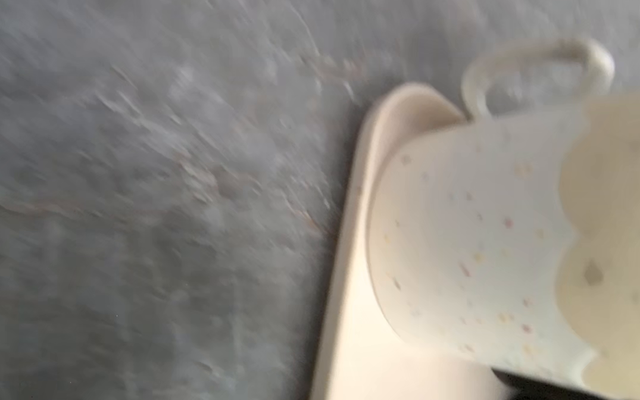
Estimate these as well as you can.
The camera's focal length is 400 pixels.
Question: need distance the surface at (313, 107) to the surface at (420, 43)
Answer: I'd say 79 millimetres.

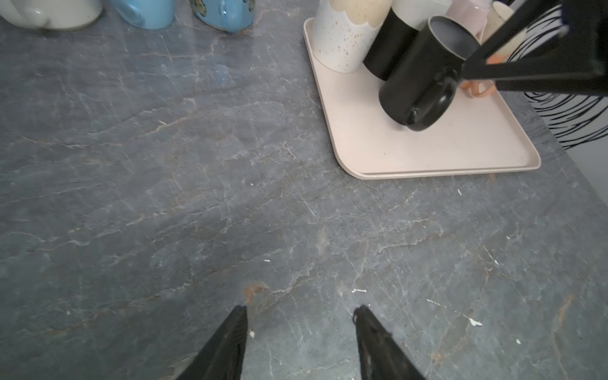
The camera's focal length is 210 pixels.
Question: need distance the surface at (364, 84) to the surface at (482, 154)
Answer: I'd say 214 millimetres.

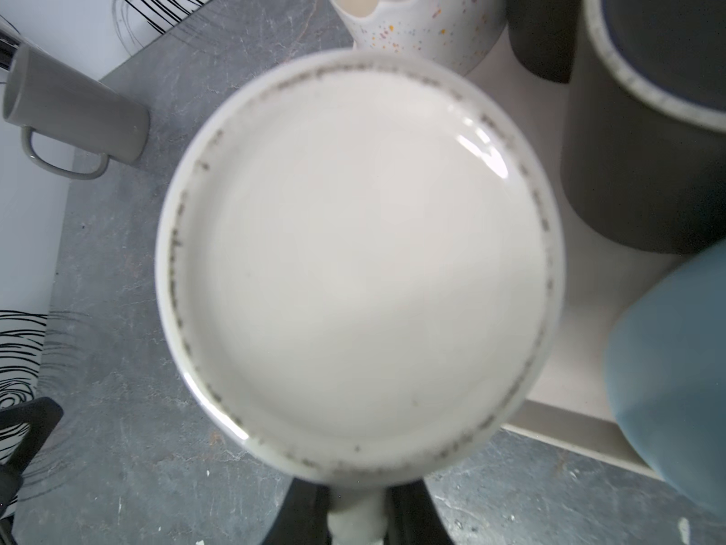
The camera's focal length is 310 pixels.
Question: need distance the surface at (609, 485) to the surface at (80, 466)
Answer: I'd say 554 millimetres.

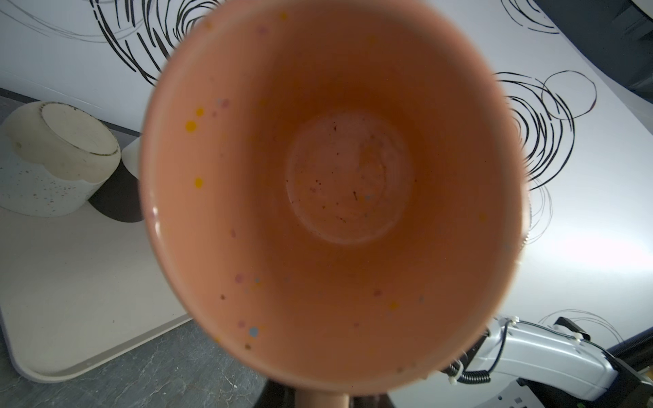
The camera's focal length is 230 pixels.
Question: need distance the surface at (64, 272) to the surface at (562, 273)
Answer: I'd say 957 millimetres.

